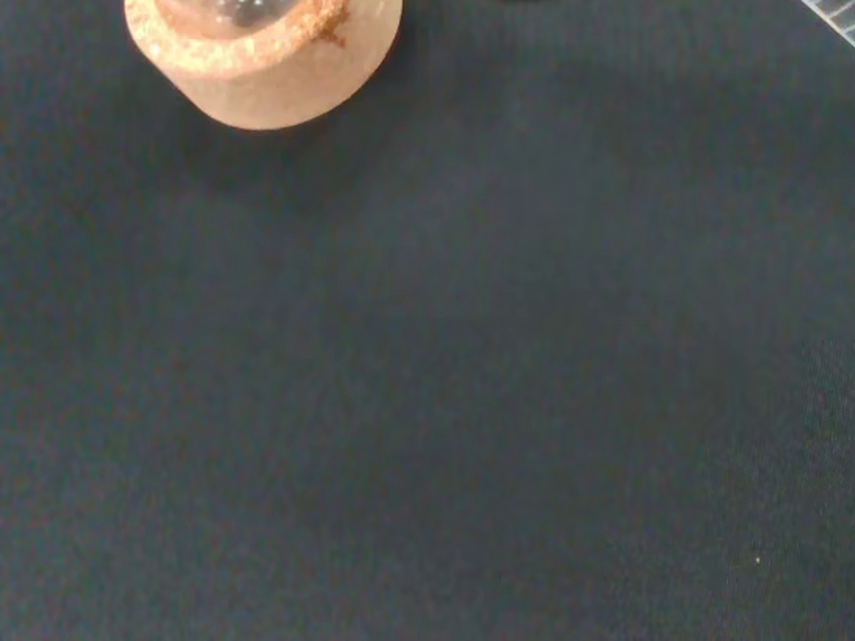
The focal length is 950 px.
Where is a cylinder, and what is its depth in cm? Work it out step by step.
Location: (273, 79)
Opposite edges: (137, 42), (396, 29)
Span in the image = sqrt((396 - 137)**2 + (42 - 29)**2) = 259 px
Real span ~ 7.6 cm
Distance from the camera = focal length * real span / span in the image = 950 * 7.6 / 259 = 27.9 cm
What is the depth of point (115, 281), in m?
0.291
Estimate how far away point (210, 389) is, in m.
0.270
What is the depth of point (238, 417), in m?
0.265
